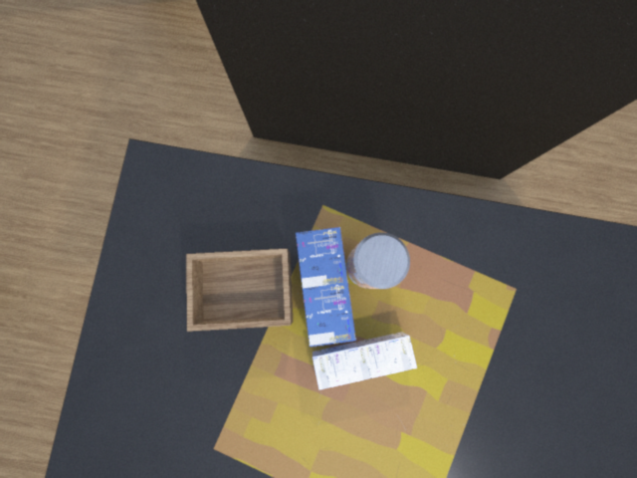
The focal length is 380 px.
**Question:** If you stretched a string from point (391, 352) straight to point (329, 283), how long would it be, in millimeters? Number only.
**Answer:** 127

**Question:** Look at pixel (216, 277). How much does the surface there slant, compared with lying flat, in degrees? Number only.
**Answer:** 0

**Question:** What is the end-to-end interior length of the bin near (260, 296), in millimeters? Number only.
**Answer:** 120

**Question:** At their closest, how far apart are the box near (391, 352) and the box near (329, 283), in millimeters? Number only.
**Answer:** 14

